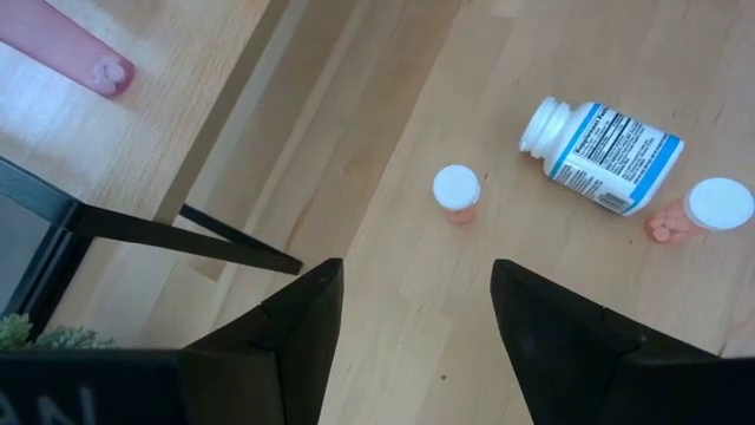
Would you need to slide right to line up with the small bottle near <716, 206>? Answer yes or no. yes
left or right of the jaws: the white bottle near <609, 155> right
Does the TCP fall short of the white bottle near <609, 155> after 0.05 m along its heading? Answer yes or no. yes
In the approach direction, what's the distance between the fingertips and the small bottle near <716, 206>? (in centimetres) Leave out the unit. 8.1
